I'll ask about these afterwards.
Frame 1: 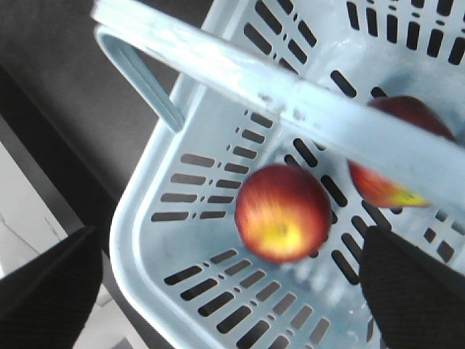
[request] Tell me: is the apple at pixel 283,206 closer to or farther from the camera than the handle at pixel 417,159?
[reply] farther
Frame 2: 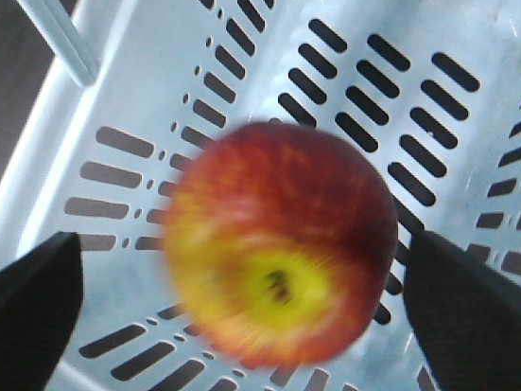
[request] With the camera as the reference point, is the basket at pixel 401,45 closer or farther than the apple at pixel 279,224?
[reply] farther
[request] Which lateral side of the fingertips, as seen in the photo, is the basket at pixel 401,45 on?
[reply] right
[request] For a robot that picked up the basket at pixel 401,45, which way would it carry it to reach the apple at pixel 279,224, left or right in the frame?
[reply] left
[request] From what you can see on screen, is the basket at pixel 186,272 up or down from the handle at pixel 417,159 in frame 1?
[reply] down
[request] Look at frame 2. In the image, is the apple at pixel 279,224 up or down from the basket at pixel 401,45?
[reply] down
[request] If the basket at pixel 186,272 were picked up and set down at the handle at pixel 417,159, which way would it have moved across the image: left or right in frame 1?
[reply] right
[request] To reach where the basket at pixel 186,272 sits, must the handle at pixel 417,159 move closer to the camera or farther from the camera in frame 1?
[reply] farther
